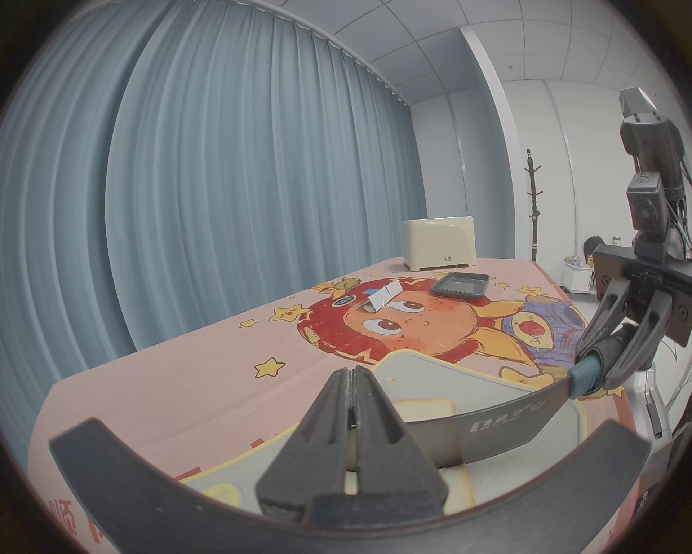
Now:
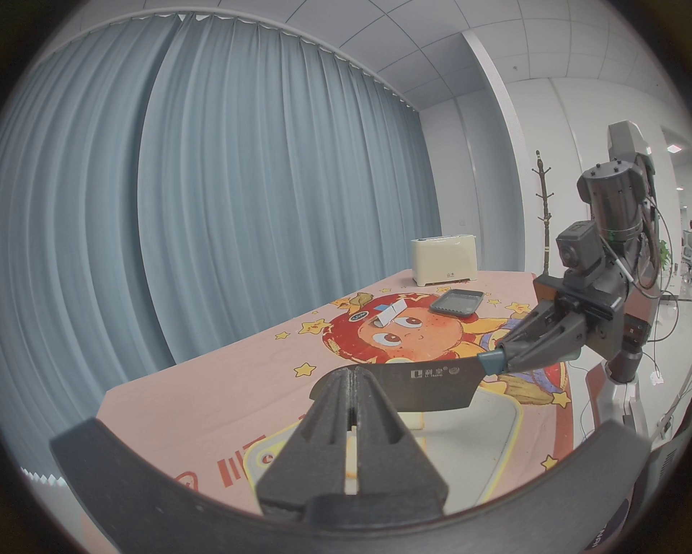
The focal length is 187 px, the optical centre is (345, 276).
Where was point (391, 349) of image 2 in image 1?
[390, 339]
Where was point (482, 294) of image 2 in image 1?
[487, 278]
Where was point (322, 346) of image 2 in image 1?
[296, 335]
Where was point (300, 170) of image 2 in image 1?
[284, 150]
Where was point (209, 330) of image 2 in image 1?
[177, 322]
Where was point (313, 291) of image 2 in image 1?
[293, 279]
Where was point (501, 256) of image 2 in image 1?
[489, 253]
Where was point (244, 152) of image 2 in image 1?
[225, 127]
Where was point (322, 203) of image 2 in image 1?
[306, 187]
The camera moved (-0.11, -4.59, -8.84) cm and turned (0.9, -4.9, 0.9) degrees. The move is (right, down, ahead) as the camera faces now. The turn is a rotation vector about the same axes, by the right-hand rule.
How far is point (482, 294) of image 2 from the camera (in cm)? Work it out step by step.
In image 1: (487, 278)
Lens distortion: too large to triangulate
Depth ~ 45.0 cm
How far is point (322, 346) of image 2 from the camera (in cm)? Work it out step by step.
In image 1: (296, 335)
Lens distortion: small
Corrected for the turn = (296, 335) rotated by (-0.9, 4.9, -0.9) degrees = (313, 338)
Parallax in x = 313 - 322 = -9 px, too small to triangulate
Depth ~ 32.9 cm
